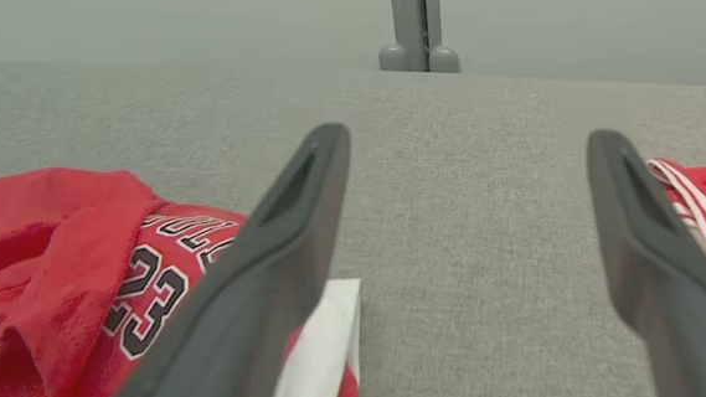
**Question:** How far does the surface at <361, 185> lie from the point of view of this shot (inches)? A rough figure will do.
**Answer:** Its depth is about 14 in.

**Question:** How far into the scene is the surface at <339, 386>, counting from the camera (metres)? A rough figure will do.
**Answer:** Close to 0.24 m.

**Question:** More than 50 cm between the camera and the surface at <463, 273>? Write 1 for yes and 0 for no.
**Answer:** 0

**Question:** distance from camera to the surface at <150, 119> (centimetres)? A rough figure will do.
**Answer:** Looks like 47 cm.

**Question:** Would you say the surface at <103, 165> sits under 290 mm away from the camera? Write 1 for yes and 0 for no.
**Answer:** 0

